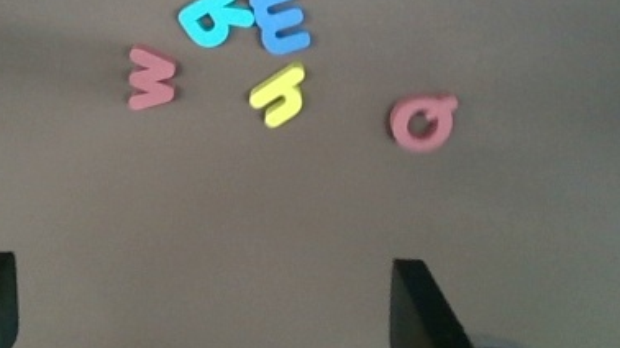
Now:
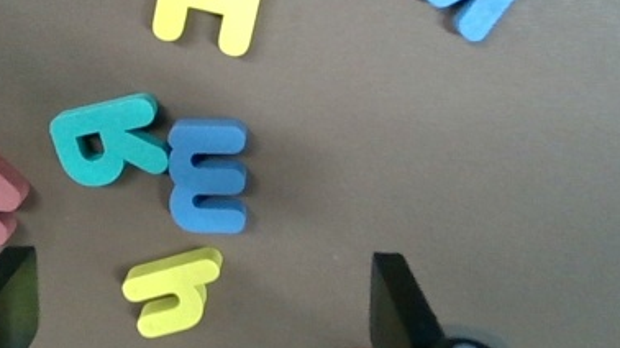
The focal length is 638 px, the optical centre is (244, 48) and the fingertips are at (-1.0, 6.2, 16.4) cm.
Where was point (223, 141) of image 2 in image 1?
out of view
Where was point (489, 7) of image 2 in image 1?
out of view
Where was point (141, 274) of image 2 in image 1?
[259, 90]
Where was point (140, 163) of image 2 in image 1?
[238, 23]
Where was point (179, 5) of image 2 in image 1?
out of view
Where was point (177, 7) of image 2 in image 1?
out of view
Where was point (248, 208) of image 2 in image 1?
[309, 30]
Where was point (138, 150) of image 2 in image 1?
[234, 15]
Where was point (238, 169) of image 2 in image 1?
[296, 8]
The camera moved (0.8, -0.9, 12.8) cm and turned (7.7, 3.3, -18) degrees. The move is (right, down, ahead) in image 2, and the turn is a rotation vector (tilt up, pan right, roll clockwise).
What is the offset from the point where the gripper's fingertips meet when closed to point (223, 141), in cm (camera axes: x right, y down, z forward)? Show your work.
In image 1: out of view, so can't triangulate
Depth ≈ 19.8 cm
Right of the camera = (x − centre x) × depth / focal length = (223 − 244) × 19.8 / 638 = -0.7 cm
Down from the camera = (y − centre y) × depth / focal length = (141 − 48) × 19.8 / 638 = 2.9 cm
Offset = (right, down, depth) − fingertips = (-0.7, 2.9, 19.8) − (-1.0, 6.2, 16.4) = (0.3, -3.3, 3.4) cm
Between the fingers? no
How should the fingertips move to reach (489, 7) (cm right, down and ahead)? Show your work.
In image 1: out of view, so can't triangulate
Depth ≈ 18.6 cm
Right of the camera = (x − centre x) × depth / focal length = (489 − 244) × 18.6 / 638 = 7.1 cm
Down from the camera = (y − centre y) × depth / focal length = (7 − 48) × 18.6 / 638 = -1.2 cm
Offset = (right, down, depth) − fingertips = (7.1, -1.2, 18.6) − (-1.0, 6.2, 16.4) = (8.1, -7.4, 2.2) cm
Between the fingers? no
